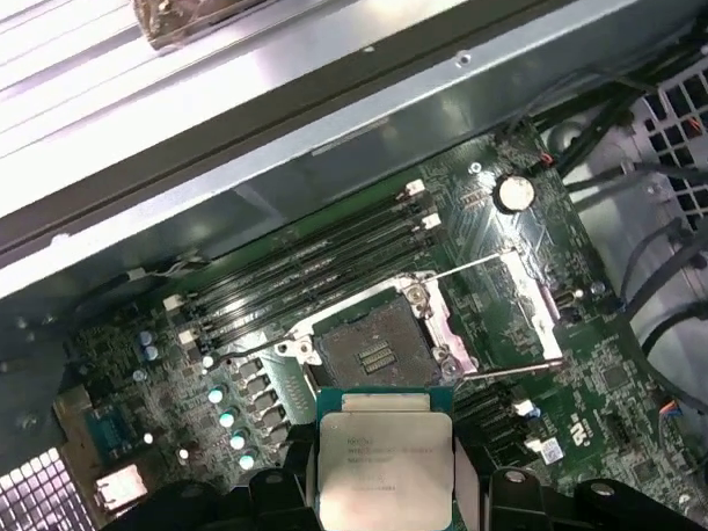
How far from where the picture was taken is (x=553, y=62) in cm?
19.0

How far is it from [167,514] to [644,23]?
0.251 meters

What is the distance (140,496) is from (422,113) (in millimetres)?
235

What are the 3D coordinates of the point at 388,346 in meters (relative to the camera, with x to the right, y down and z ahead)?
(0.020, 0.047, 0.265)

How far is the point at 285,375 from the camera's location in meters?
0.268

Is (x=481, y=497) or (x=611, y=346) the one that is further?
(x=611, y=346)

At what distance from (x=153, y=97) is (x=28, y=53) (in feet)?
0.292

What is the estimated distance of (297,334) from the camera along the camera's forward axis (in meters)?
0.267

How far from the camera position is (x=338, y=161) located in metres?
0.190

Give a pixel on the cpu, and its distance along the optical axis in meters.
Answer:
(385, 460), 0.142 meters

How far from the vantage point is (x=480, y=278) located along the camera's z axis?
10.59 inches

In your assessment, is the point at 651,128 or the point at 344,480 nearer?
the point at 344,480

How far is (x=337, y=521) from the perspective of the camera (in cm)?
14.1

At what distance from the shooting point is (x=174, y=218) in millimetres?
124

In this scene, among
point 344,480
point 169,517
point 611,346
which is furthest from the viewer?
point 611,346

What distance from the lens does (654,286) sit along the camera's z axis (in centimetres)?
22.2

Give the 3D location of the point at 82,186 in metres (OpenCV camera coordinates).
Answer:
(-0.070, -0.021, 0.118)

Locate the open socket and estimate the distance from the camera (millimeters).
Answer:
[377, 348], 265 millimeters
